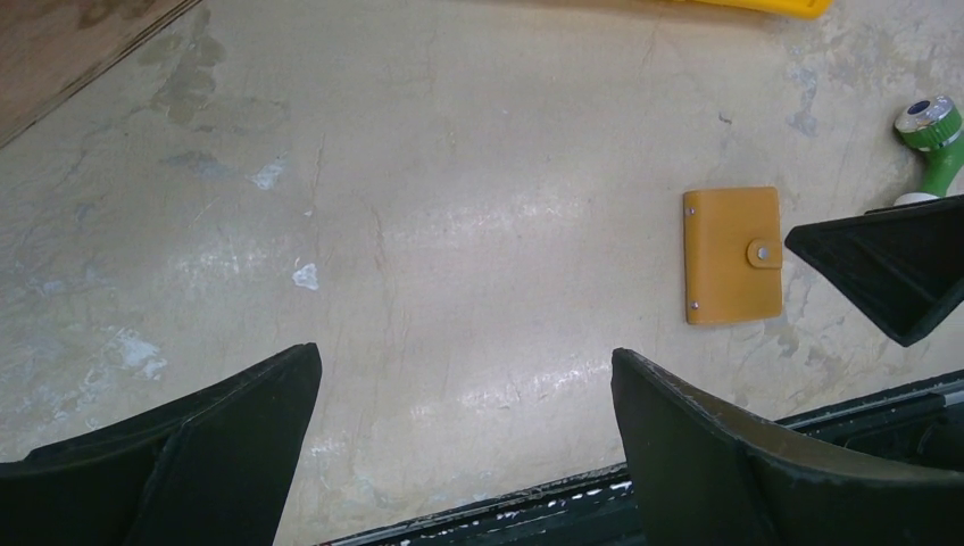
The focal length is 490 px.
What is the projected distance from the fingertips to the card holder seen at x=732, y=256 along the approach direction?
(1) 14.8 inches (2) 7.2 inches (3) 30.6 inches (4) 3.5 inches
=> (2)
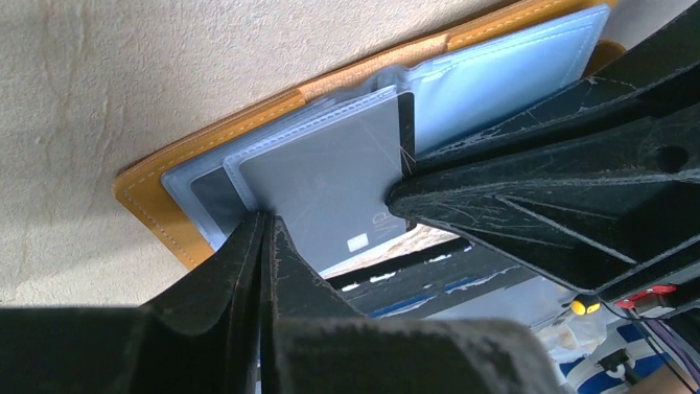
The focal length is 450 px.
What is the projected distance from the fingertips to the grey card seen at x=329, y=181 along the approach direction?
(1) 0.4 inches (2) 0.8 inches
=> (1)
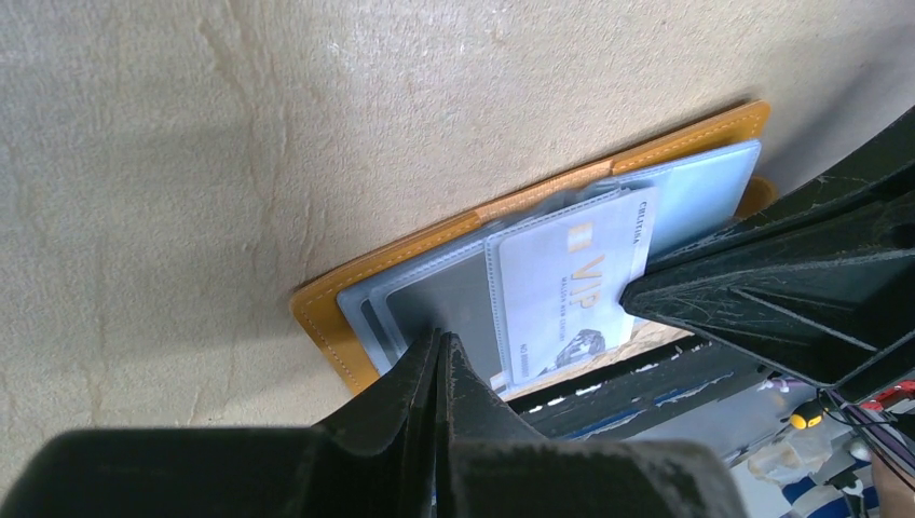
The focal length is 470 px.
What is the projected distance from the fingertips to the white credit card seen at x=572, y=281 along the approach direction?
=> 0.9 inches
